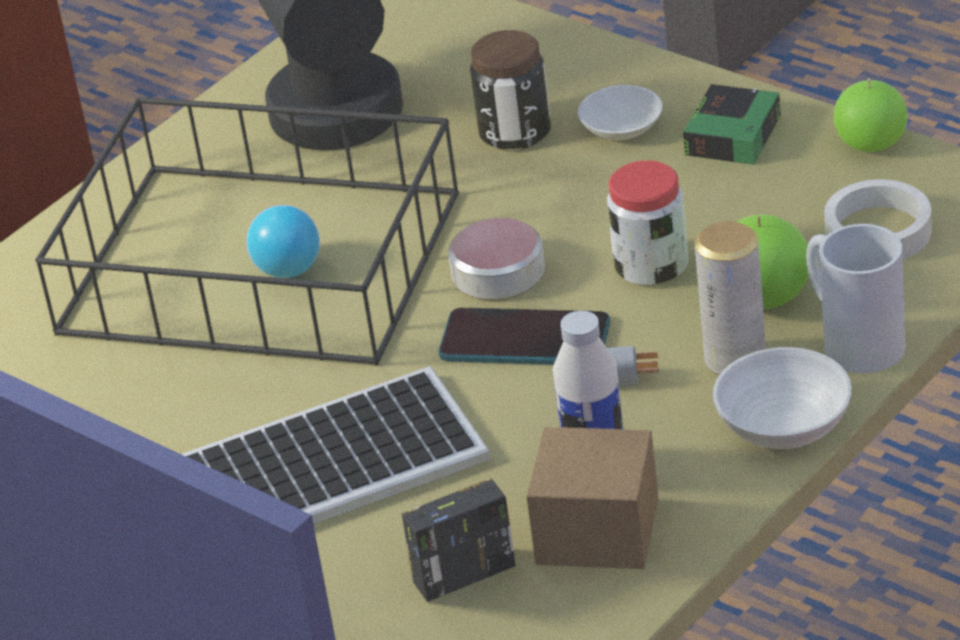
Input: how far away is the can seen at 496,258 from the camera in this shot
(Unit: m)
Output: 2.77 meters.
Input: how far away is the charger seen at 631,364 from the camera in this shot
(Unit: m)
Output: 2.65 meters.
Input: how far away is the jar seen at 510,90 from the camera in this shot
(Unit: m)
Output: 2.91 meters.
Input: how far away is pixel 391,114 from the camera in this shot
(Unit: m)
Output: 2.88 meters.
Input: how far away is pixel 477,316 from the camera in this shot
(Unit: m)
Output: 2.75 meters.
